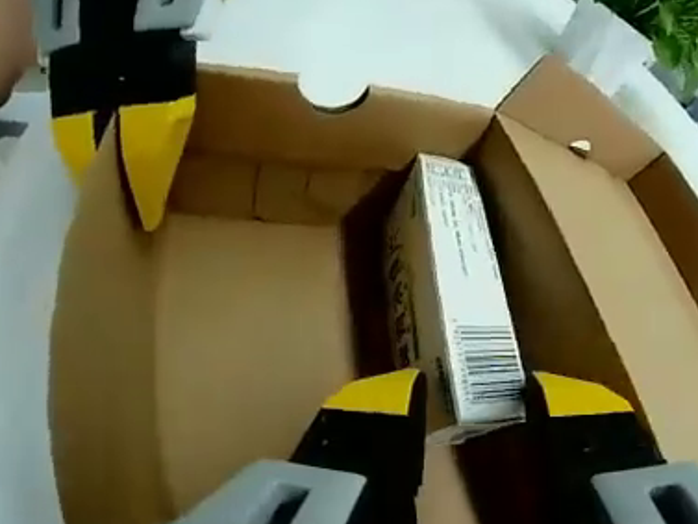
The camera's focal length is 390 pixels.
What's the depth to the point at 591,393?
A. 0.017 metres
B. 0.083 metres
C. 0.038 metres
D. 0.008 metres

B

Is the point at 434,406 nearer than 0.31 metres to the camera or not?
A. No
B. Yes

B

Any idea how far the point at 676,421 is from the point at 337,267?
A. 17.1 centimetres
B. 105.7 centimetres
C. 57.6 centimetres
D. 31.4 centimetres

A

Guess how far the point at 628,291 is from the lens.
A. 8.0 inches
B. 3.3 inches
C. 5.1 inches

C

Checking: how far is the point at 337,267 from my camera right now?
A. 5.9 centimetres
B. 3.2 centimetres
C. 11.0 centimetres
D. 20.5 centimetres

D

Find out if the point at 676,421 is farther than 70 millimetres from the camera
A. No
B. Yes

B

